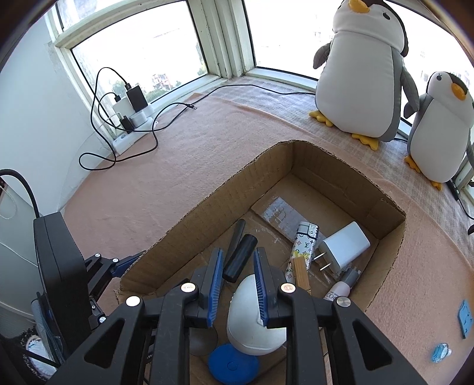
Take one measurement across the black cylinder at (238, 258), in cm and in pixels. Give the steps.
Real size ≈ 5.6 cm
Edges: (226, 280), (252, 235)
Size in pixels = sqrt((252 - 226)^2 + (280 - 235)^2) = 52 px
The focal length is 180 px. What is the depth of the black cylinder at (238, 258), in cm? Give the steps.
Depth = focal length * real size / size in pixels = 180 * 5.6 / 52 = 19.4 cm
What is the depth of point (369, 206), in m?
0.166
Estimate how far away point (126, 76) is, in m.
0.332
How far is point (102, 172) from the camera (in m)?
0.359
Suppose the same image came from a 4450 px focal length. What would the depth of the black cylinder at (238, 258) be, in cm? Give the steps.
Depth = focal length * real size / size in pixels = 4450 * 5.6 / 52 = 479.2 cm
